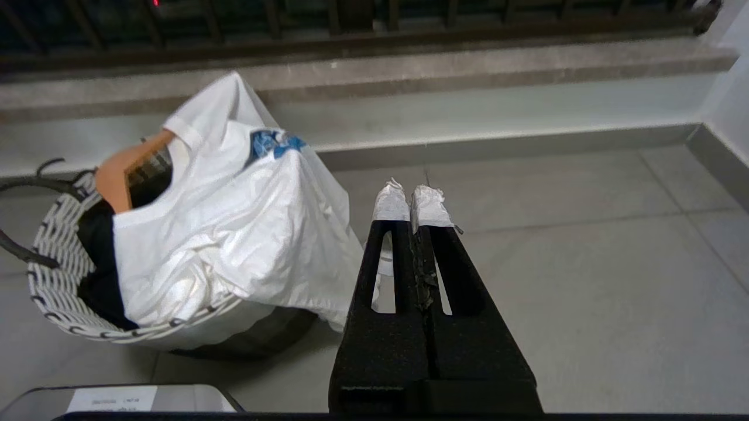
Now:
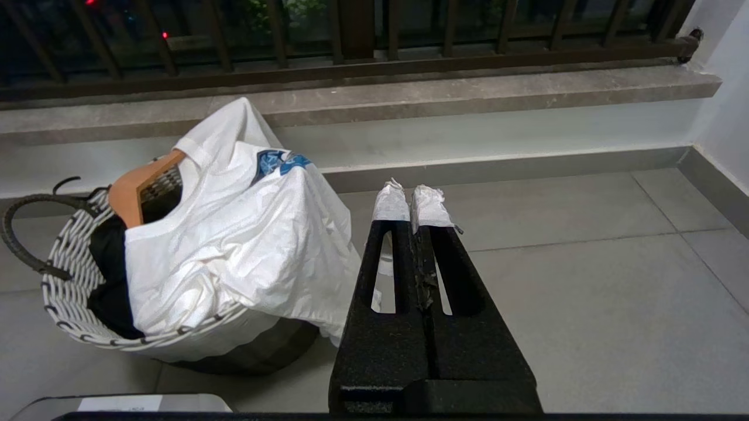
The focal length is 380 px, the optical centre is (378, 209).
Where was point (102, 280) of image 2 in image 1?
[92, 268]
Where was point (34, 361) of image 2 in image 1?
[30, 344]
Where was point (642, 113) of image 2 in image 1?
[653, 89]
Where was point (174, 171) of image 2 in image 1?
[164, 152]
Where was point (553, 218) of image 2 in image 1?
[557, 198]
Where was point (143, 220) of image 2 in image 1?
[131, 204]
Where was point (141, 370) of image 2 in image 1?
[138, 355]
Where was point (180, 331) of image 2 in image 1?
[172, 323]
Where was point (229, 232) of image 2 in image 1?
[222, 219]
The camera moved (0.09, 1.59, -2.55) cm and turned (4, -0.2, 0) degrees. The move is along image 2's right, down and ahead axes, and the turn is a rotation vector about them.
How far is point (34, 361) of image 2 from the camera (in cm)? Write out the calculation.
In image 1: (30, 344)
Lens distortion: small
With the camera's turn undone = (30, 344) rotated by (-4, 0.2, 0) degrees = (23, 374)
Parallax in y = 374 − 361 = 13 px
Pixels from centre = 374 − 209 = 165 px
Depth = (focal length × move down − pixels from centre × move ahead) / parallax = (380 × 1.59 − 165 × (-2.55)) / 13 = (604.2 − (-420.75)) / 13 = 1024.95 / 13 = 78.8 cm
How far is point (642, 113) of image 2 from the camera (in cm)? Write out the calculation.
In image 1: (653, 89)
Lens distortion: small
With the camera's turn undone = (653, 89) rotated by (-4, 0.2, 0) degrees = (650, 117)
Parallax in x = 650 − 642 = 8 px, too small to triangulate
Estimated depth ≈ 98.9 cm
